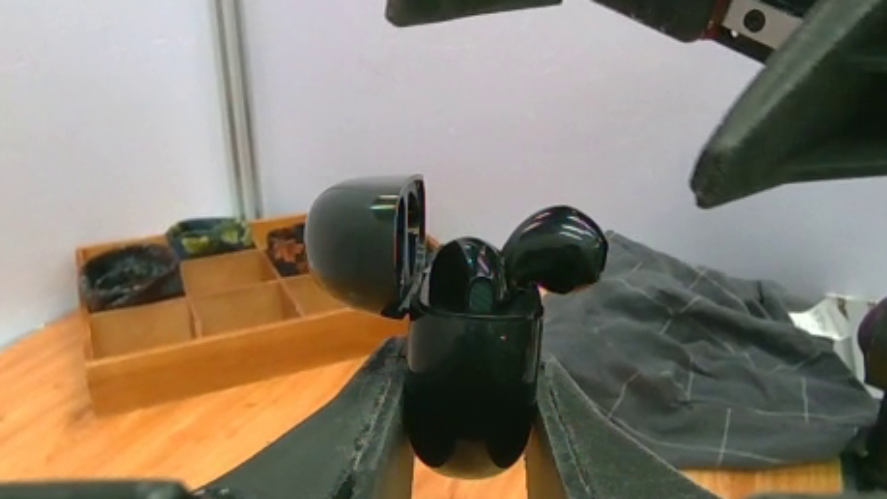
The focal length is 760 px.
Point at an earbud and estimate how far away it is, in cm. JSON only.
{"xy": [553, 252], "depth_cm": 11.9}
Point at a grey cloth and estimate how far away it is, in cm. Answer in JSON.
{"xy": [690, 356], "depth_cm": 60.1}
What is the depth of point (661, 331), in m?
0.623
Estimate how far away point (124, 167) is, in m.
0.833
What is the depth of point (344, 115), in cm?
93.2
